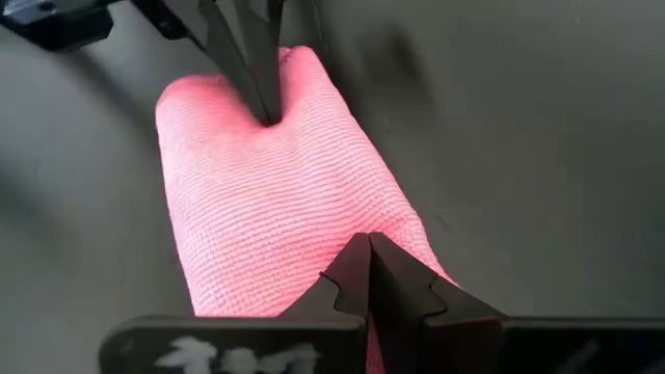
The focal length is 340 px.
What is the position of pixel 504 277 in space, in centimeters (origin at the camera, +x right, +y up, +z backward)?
(5.4, -2.8, -10.6)

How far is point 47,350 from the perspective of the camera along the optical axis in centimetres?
14.6

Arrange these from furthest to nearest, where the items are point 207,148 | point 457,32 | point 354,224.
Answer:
point 457,32 → point 207,148 → point 354,224

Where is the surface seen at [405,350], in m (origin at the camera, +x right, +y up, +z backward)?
(0.014, -0.032, -0.067)

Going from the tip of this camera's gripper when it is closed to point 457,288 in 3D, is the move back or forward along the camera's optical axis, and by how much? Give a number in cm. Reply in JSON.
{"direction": "back", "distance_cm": 4.1}

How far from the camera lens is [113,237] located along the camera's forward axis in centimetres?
16.7

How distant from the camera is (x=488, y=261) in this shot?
4.33 inches

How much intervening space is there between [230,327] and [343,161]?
94 millimetres

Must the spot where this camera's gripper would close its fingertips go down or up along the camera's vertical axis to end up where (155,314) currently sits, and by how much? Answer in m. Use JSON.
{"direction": "down", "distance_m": 0.033}

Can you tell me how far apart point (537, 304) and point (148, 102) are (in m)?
0.234

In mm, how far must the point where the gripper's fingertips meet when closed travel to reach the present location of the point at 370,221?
8

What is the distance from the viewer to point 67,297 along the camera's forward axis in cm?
15.7

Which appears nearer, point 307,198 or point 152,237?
point 307,198

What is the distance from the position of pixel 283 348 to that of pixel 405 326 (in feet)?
0.125

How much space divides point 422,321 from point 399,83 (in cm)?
12.6

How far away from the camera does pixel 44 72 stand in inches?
11.37

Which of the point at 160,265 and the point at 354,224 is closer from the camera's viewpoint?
the point at 354,224

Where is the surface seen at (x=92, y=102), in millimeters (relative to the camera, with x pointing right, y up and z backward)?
(-172, 61, -239)

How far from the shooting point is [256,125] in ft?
0.473

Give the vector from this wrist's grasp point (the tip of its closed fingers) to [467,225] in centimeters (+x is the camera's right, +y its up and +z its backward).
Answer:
(3.6, 0.5, -0.9)

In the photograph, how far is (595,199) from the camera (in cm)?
10.9

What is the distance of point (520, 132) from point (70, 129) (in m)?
0.273

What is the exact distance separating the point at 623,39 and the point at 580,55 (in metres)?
0.017

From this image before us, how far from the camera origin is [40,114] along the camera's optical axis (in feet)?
0.829

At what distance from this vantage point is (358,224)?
11.3 centimetres

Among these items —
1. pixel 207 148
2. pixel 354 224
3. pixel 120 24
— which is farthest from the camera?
pixel 120 24

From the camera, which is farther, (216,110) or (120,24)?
(120,24)
